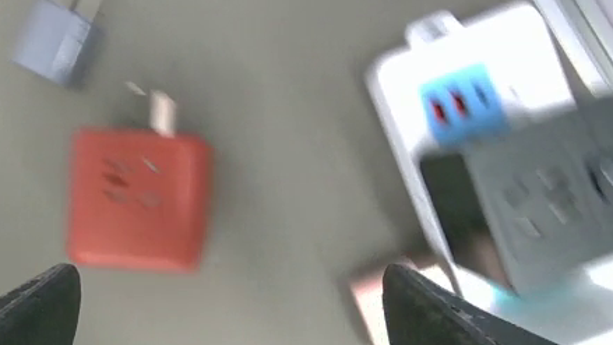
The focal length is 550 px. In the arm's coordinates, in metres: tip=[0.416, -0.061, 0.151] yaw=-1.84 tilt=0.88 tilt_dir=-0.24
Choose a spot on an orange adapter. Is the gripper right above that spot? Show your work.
Orange adapter: at (140, 200)
Going straight down, the gripper lands at: (242, 242)
Gap right in the image: about -0.041 m
Gap up in the image: about 0.021 m
Image right, in the arm's axes = (cos(yaw), sin(yaw)) = (cos(-1.84), sin(-1.84)) = (-0.266, -0.964)
Image up, in the arm's axes = (-sin(yaw), cos(yaw)) = (0.964, -0.266)
Move = gap right * image right + gap up * image up = -0.041 * (-0.266, -0.964) + 0.021 * (0.964, -0.266) = (0.031, 0.034) m
Target = tip + move = (0.416, -0.061) + (0.031, 0.034) = (0.447, -0.027) m
Distance to move = sqrt(0.031^2 + 0.034^2) = 0.046 m
Lined up (within 0.02 m)? 0.046 >= 0.02, so no
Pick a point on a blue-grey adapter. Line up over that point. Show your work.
Blue-grey adapter: at (59, 41)
Going straight down, the gripper lands at: (242, 242)
Gap right in the image: about -0.084 m
Gap up in the image: about 0.093 m
Image right, in the arm's axes = (cos(yaw), sin(yaw)) = (cos(-1.84), sin(-1.84)) = (-0.266, -0.964)
Image up, in the arm's axes = (-sin(yaw), cos(yaw)) = (0.964, -0.266)
Move = gap right * image right + gap up * image up = -0.084 * (-0.266, -0.964) + 0.093 * (0.964, -0.266) = (0.112, 0.056) m
Target = tip + move = (0.416, -0.061) + (0.112, 0.056) = (0.528, -0.005) m
Distance to move = sqrt(0.112^2 + 0.056^2) = 0.125 m
Lined up already (within 0.02 m)? 0.125 >= 0.02, so no
